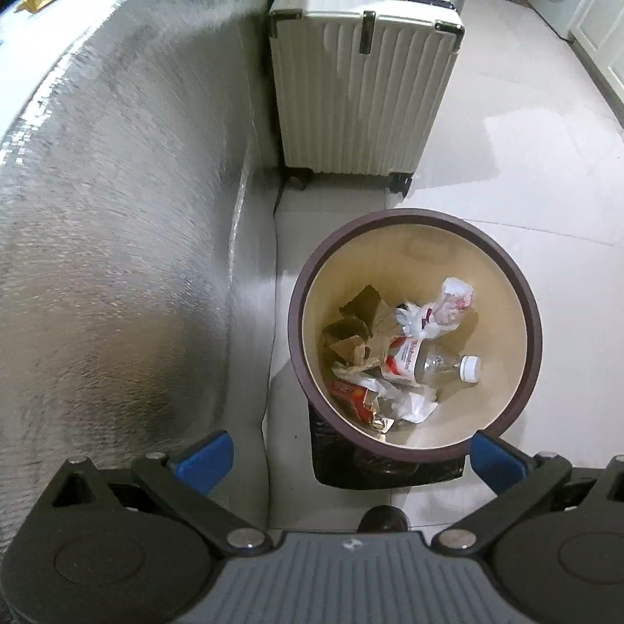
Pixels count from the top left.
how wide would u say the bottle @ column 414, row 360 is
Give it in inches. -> My estimate is 2.3 inches.
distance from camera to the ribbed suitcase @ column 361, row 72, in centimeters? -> The ribbed suitcase @ column 361, row 72 sits about 52.1 centimeters away.
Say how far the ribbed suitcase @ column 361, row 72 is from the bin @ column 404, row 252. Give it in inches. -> Approximately 16.8 inches.
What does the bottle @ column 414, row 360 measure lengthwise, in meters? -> It's about 0.119 meters long.
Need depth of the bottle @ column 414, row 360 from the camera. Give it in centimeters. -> Close to 44.0 centimeters.
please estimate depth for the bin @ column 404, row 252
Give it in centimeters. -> Roughly 40.0 centimeters.
